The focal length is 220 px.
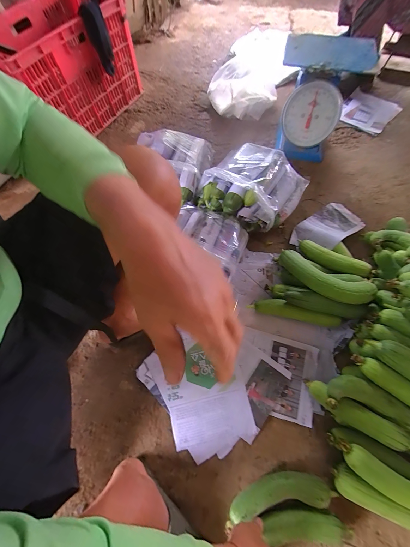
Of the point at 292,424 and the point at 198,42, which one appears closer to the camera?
the point at 292,424

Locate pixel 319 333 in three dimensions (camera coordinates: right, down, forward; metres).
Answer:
(0.322, 0.169, 0.626)

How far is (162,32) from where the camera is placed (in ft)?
4.998

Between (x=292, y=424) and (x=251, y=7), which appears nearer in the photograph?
(x=292, y=424)

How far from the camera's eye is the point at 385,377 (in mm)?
477

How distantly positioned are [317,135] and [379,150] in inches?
11.84

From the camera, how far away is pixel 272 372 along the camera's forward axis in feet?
1.953

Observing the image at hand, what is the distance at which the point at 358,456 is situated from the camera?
0.448 m

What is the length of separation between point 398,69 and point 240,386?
5.822 ft

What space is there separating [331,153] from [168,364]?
1074 mm

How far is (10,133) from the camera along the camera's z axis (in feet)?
0.716

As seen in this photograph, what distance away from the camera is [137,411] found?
0.577 metres

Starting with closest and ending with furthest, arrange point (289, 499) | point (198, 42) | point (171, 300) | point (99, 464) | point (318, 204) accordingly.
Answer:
point (171, 300) → point (289, 499) → point (99, 464) → point (318, 204) → point (198, 42)

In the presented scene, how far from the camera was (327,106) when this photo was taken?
0.806 metres

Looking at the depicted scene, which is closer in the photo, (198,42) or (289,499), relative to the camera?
(289,499)

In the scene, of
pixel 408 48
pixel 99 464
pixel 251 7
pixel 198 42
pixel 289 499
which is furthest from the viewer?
pixel 251 7

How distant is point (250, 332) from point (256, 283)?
0.154 metres

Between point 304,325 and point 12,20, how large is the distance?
158.3 cm

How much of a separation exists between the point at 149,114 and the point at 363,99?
1056mm

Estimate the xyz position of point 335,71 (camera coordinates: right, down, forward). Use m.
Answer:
(0.434, -0.675, 0.745)

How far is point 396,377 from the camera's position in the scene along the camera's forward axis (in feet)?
1.551

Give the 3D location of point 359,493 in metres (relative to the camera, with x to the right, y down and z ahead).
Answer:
(0.312, 0.445, 0.451)

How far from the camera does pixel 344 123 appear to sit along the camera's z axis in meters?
1.003
